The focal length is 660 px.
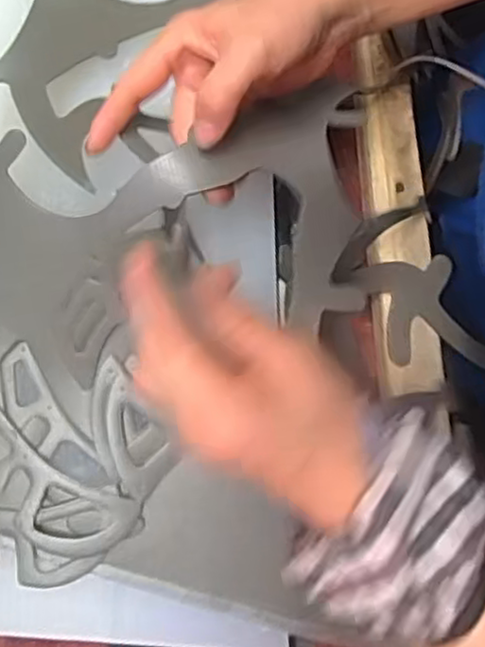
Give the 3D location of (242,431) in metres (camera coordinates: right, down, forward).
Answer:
(-0.003, 0.038, 0.275)

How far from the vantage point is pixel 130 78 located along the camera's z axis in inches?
12.82

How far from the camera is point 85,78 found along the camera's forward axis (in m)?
0.358

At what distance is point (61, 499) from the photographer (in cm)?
36.3

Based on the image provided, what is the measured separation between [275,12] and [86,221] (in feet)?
0.475

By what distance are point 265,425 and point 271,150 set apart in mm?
140

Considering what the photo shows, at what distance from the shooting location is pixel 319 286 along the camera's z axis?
0.343 m

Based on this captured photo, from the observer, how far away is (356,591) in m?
0.295

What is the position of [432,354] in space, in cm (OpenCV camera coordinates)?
(10.4, 1.1, 42.2)

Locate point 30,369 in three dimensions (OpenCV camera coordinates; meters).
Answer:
(-0.118, 0.024, 0.367)

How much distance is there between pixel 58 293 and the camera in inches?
13.89

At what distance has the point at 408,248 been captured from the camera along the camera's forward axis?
16.77 inches

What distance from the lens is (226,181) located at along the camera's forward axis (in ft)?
1.076

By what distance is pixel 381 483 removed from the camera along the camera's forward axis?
0.293 meters
